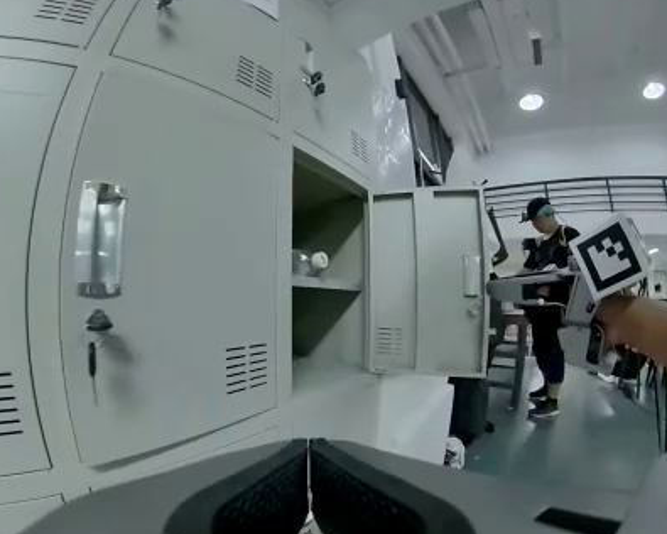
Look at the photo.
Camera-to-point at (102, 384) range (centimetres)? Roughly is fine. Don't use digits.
Seventeen centimetres
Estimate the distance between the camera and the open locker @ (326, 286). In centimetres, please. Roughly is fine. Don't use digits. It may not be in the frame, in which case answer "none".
Fifty-four centimetres
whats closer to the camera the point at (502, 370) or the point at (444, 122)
The point at (502, 370)
